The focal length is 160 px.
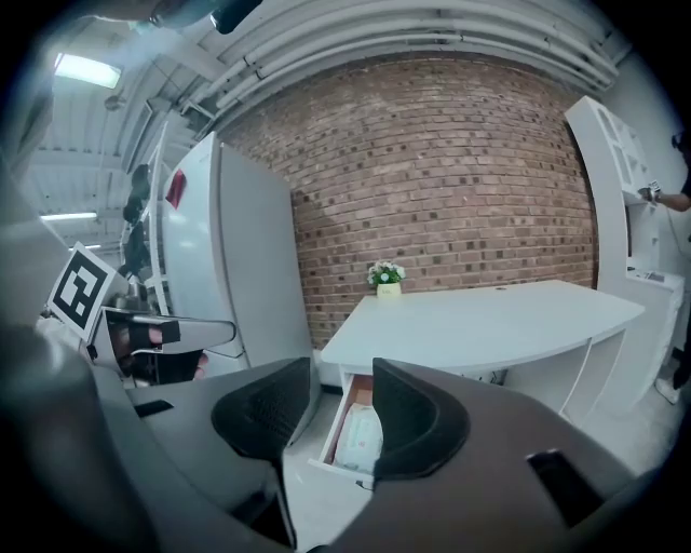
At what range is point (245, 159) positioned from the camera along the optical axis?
0.555 meters

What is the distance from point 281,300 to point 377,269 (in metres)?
0.513

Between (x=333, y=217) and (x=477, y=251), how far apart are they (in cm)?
83.0

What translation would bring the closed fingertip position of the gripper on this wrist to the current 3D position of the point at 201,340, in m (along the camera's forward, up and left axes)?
(0.015, -0.010, 0.133)

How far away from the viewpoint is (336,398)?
1.032m

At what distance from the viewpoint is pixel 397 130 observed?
0.732 metres

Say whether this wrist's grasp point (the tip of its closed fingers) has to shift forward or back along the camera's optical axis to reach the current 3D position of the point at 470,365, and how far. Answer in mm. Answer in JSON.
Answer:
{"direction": "forward", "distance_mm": 160}

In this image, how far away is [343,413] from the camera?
0.367 m

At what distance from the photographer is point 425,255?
2.668 feet

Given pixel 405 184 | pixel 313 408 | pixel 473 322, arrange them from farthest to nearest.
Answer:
1. pixel 313 408
2. pixel 405 184
3. pixel 473 322

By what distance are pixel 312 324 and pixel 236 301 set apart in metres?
0.620

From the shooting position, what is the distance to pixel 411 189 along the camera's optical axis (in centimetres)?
77.9

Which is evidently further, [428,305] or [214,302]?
[428,305]

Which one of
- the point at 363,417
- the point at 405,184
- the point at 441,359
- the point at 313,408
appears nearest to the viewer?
the point at 441,359

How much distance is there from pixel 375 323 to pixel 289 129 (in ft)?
4.457

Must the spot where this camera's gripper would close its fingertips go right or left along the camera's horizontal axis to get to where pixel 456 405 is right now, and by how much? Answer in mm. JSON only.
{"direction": "right", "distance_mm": 51}

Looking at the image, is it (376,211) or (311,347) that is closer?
(376,211)

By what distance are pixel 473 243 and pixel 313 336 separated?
113.7 cm

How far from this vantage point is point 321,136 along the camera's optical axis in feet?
2.802

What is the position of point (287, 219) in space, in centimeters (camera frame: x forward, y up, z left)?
(87.8, 32.1, 33.2)

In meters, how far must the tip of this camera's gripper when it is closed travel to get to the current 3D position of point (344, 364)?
0.297

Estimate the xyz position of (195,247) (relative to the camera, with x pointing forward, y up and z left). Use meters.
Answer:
(0.460, 0.100, 0.537)

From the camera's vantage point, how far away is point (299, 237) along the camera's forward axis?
1.001m

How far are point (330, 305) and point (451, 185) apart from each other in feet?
3.225

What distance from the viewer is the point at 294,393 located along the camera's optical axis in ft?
0.270

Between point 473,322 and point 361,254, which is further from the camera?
point 361,254

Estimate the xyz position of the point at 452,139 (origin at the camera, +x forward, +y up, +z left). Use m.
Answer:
(0.657, 0.763, -0.601)
